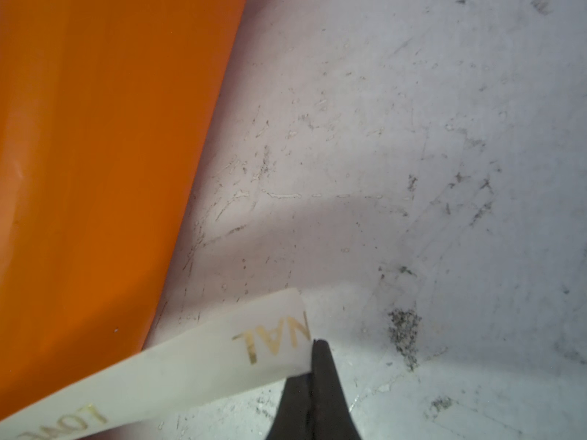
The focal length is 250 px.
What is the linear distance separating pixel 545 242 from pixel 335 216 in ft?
0.323

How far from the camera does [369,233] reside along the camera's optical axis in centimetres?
13.0

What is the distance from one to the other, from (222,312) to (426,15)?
19.7 cm

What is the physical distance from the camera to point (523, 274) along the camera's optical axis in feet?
0.359

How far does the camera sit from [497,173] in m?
0.115

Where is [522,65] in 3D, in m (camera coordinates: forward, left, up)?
(0.116, -0.116, 0.073)

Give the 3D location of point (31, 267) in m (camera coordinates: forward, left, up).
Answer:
(0.103, 0.101, -0.017)

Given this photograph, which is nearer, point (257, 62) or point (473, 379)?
point (473, 379)

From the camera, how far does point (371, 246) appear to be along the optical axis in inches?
5.09

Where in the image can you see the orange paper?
[76,152]

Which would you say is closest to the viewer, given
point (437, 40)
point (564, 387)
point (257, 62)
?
point (564, 387)

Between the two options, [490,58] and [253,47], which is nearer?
[490,58]

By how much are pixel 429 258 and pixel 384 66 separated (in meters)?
0.102

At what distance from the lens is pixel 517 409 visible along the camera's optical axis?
0.106m

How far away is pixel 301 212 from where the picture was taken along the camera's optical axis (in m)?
0.141

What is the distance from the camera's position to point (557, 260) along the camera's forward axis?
0.348ft

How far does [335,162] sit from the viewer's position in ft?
0.454

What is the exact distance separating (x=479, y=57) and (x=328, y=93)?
3.17 inches
